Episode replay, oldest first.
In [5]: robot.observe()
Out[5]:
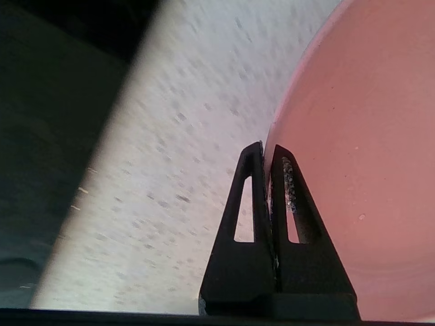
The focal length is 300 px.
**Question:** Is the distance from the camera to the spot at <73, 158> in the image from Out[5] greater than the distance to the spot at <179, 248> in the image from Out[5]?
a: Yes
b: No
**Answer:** b

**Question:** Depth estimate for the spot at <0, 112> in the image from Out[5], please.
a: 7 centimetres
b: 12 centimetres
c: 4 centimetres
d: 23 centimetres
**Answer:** b

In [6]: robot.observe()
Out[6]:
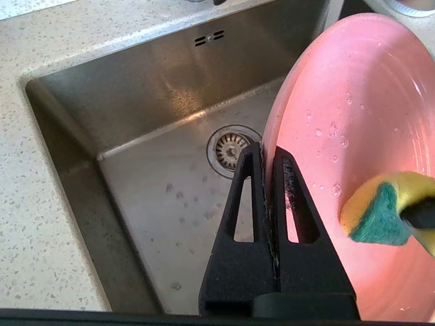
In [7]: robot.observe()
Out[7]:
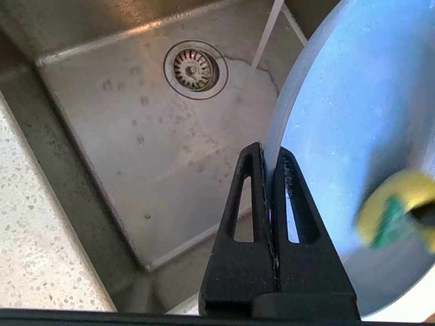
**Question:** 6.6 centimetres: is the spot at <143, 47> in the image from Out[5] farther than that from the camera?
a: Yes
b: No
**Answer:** a

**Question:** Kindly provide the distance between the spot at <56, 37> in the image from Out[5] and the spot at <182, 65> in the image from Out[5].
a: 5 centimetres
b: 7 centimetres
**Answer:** a

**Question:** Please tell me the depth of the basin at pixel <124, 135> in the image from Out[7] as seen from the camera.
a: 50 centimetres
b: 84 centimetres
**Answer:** a

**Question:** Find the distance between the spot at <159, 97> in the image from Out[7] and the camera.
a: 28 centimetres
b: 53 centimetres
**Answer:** b

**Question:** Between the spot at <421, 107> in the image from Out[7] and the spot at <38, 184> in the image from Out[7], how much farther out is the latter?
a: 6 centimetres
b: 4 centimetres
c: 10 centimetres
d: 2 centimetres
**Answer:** a

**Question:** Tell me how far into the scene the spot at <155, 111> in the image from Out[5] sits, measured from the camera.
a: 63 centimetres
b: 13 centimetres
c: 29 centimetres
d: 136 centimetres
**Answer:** b

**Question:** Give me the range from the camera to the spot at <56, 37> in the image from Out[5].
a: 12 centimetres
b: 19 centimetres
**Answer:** a

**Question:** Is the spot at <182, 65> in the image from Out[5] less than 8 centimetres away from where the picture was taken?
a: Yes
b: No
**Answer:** b

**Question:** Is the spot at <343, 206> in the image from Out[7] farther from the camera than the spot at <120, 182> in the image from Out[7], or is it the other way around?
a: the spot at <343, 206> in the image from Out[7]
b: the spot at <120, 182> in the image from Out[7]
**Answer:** b

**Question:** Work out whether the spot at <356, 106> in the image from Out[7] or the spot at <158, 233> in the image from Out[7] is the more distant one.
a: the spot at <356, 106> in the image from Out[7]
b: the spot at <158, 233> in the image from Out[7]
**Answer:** b

